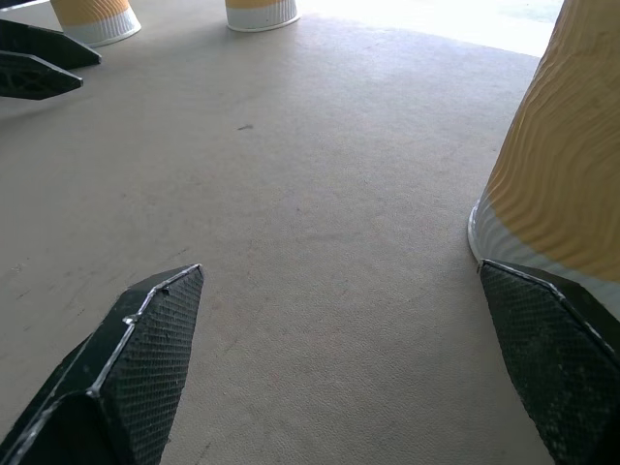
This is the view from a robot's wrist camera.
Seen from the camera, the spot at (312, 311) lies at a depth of 130 mm.
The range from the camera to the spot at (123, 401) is 61 mm.
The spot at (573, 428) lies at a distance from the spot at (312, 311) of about 78 mm.
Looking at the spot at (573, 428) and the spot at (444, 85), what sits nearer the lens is the spot at (573, 428).
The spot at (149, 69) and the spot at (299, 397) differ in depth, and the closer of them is the spot at (299, 397).
